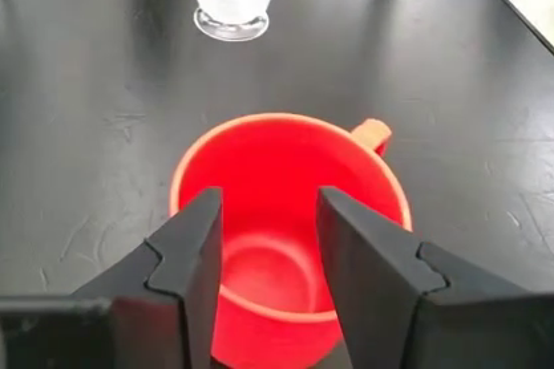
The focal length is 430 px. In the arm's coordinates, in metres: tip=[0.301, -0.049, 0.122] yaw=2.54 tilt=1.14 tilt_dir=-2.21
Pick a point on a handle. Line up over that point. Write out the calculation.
Handle: at (377, 132)
Spot straight below the gripper: (229, 366)
Offset right in the image: about 0.060 m
Offset up in the image: about 0.077 m
Image right, in the arm's axes = (cos(yaw), sin(yaw)) = (cos(2.54), sin(2.54)) = (-0.824, 0.566)
Image up, in the arm's axes = (-sin(yaw), cos(yaw)) = (-0.566, -0.824)
Move = offset right * image right + offset up * image up = 0.060 * (-0.824, 0.566) + 0.077 * (-0.566, -0.824) = (-0.093, -0.029) m
New position = tip + move = (0.301, -0.049) + (-0.093, -0.029) = (0.208, -0.078) m
Length of the move = sqrt((-0.093)^2 + (-0.029)^2) = 0.097 m
Lined up already (within 0.02 m)? 0.097 >= 0.02, so no
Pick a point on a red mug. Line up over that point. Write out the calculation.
Red mug: at (274, 155)
Spot straight below the gripper: (229, 366)
Offset right in the image: about 0.011 m
Offset up in the image: about 0.061 m
Image right, in the arm's axes = (cos(yaw), sin(yaw)) = (cos(2.54), sin(2.54)) = (-0.824, 0.566)
Image up, in the arm's axes = (-sin(yaw), cos(yaw)) = (-0.566, -0.824)
Move = offset right * image right + offset up * image up = 0.011 * (-0.824, 0.566) + 0.061 * (-0.566, -0.824) = (-0.044, -0.044) m
New position = tip + move = (0.301, -0.049) + (-0.044, -0.044) = (0.257, -0.093) m
Length of the move = sqrt((-0.044)^2 + (-0.044)^2) = 0.062 m
Lined up already (within 0.02 m)? 0.062 >= 0.02, so no
